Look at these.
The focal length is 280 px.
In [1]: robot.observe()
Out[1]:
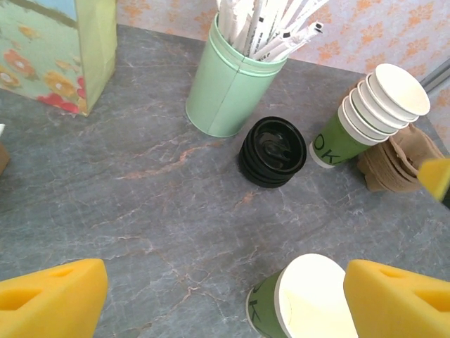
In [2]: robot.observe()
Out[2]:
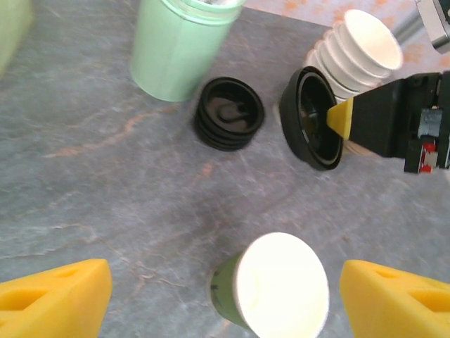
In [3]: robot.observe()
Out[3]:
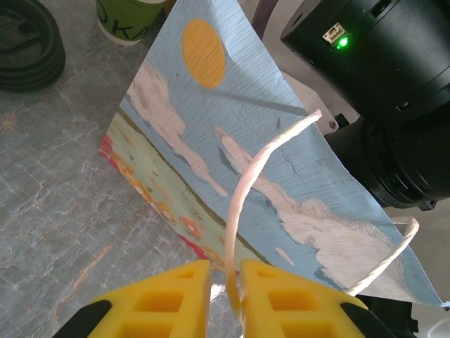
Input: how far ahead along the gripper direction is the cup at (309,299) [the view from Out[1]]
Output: Approximately 4.4 inches.
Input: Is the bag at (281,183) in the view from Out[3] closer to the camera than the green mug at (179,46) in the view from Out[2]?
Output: Yes.
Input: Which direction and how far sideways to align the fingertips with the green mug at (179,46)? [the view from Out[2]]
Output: Left 2.0 inches.
